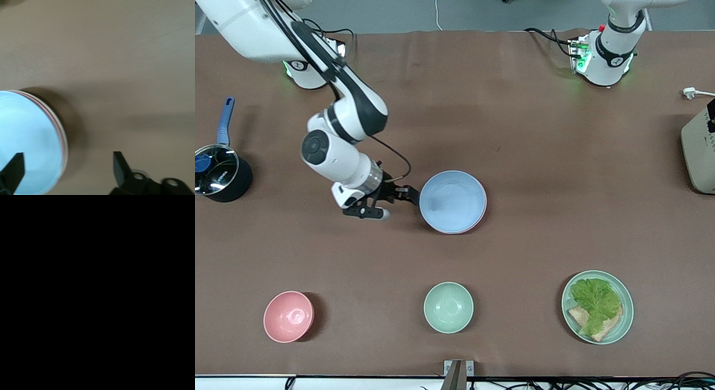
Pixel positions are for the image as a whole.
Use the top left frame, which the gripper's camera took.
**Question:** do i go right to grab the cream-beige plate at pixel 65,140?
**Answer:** No.

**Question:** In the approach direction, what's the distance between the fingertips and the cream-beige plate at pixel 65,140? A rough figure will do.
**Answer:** The forward offset of the cream-beige plate at pixel 65,140 from the gripper's fingertips along the gripper's pointing direction is 10 centimetres.

